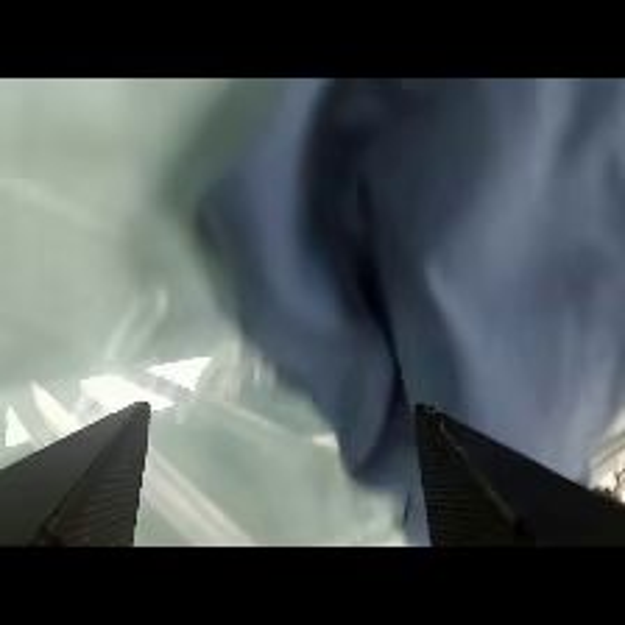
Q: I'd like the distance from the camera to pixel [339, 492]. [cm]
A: Pixel [339, 492] appears at a camera distance of 30.0 cm.
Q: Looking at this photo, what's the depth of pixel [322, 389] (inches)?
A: The range from the camera to pixel [322, 389] is 10.2 in.
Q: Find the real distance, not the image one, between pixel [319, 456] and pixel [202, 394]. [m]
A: The estimated distance from pixel [202, 394] to pixel [319, 456] is 0.080 m.
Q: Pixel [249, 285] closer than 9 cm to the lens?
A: no
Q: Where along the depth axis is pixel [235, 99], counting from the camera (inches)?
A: Seen from the camera, pixel [235, 99] lies at a depth of 7.2 in.
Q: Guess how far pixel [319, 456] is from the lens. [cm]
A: The range from the camera to pixel [319, 456] is 27.8 cm.
